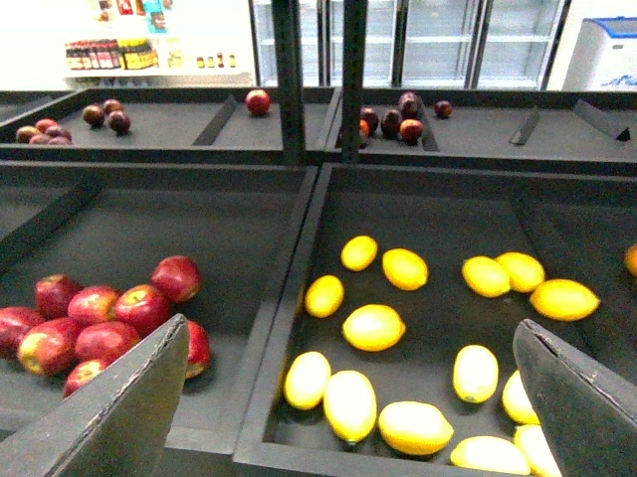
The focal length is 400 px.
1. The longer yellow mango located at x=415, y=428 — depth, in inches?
17.6 in
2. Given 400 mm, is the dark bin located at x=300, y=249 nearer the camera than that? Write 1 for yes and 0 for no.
0
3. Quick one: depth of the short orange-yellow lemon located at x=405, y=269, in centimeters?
69.3 cm
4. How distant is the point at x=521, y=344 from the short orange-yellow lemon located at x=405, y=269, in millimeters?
603 mm
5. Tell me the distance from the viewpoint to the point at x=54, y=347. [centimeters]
55.1 cm
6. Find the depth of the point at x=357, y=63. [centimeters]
83.8 cm
